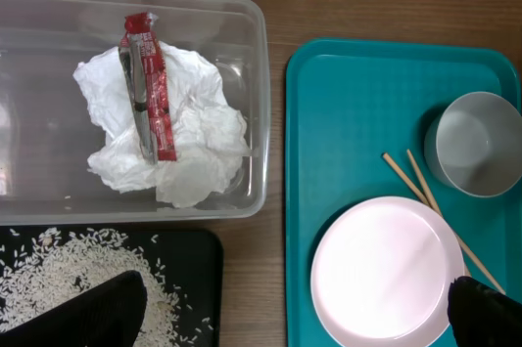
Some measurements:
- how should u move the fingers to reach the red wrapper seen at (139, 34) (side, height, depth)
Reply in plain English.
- To get to the red wrapper seen at (139, 34): 12.5 cm left, 6.4 cm up and 20.2 cm forward.
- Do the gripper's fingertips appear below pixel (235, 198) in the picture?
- Yes.
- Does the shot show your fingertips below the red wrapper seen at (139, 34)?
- Yes.
